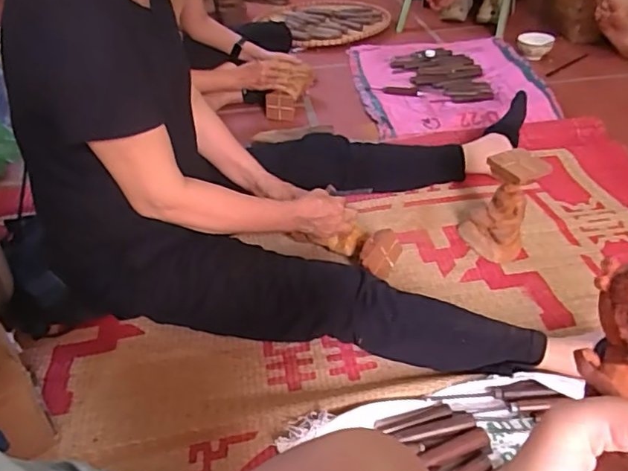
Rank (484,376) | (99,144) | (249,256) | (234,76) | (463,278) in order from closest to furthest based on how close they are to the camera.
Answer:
(99,144)
(484,376)
(249,256)
(463,278)
(234,76)

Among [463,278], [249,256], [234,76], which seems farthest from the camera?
[234,76]

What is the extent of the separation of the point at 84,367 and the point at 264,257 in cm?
32.5

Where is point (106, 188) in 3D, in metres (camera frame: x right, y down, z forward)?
(-0.295, -0.066, 0.774)

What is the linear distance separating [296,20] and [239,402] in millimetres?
1609

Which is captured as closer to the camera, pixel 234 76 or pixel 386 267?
pixel 386 267

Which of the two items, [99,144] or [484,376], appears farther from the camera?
[484,376]

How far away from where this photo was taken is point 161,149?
2.318 ft

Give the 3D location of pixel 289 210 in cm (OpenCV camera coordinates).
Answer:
(-4.0, -3.9, 87.9)

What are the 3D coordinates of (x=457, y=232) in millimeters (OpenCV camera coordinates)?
(276, -6, 1066)

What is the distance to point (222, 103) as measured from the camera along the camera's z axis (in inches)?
58.46

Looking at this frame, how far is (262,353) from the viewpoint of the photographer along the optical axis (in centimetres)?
85.8

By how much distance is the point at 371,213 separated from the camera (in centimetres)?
113.7

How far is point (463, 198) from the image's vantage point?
115.6 cm

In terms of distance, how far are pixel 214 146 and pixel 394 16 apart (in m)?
1.281

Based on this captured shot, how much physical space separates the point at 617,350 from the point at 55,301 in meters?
0.866

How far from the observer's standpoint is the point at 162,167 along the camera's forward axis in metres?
0.720

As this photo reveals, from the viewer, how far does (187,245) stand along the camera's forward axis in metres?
0.826

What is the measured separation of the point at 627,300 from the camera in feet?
0.887

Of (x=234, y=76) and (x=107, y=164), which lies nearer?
(x=107, y=164)

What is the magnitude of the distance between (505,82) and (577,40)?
0.504 meters

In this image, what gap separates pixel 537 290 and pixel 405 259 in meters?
0.232

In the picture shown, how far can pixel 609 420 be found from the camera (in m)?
0.230
